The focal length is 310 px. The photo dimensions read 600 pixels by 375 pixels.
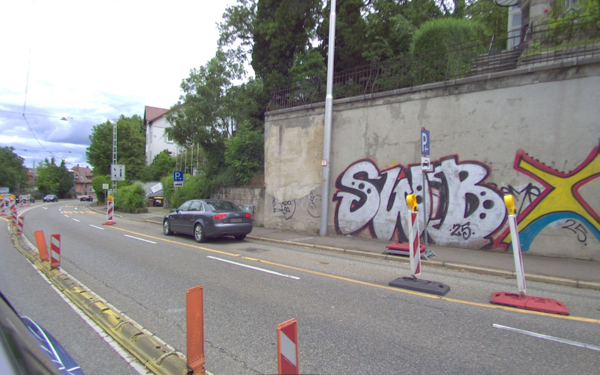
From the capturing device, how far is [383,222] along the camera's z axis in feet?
31.4

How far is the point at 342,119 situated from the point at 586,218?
668 cm

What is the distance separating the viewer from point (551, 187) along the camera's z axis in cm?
700

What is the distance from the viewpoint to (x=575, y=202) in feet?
22.1

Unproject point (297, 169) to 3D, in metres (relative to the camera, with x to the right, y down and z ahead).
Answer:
(0.08, -0.62, 12.02)

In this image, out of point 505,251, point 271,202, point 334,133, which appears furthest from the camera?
point 271,202

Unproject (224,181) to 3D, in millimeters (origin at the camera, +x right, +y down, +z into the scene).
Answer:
(-3499, -224, 15444)

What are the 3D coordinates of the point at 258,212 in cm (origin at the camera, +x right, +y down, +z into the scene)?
(-163, 110, 1370)

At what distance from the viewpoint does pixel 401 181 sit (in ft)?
30.2

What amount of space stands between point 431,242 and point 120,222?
18096mm

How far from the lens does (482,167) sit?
25.8ft

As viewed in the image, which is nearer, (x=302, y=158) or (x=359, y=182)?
(x=359, y=182)

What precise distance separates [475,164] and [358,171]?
3.32 m

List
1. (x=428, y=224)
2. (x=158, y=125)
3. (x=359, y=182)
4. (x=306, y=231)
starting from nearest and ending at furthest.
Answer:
1. (x=428, y=224)
2. (x=359, y=182)
3. (x=306, y=231)
4. (x=158, y=125)

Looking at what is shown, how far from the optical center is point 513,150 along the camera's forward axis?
7441 mm

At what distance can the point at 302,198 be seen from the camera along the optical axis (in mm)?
11806

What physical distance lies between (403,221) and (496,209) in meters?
2.36

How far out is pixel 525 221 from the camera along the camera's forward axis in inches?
287

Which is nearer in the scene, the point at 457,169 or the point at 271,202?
the point at 457,169

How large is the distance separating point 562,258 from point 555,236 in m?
0.46

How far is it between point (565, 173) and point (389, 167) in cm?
405

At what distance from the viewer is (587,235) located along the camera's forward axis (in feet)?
21.7

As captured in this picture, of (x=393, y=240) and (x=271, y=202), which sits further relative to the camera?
(x=271, y=202)
